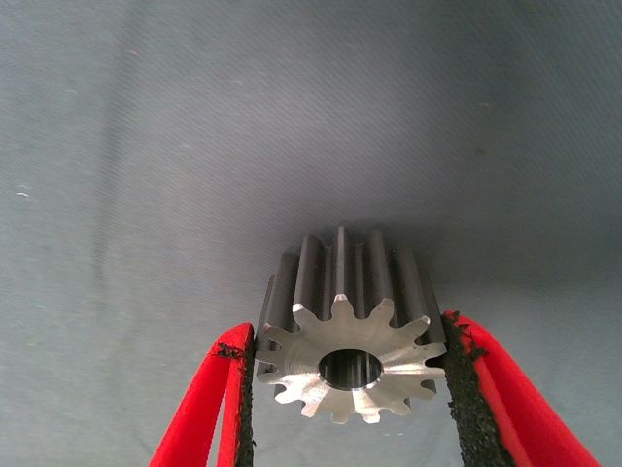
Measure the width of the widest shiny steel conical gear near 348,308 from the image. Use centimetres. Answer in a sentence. The true width of the widest shiny steel conical gear near 348,308 is 4.1cm.
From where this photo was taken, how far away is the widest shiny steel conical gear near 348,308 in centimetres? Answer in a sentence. The picture puts the widest shiny steel conical gear near 348,308 at a depth of 7.8cm.
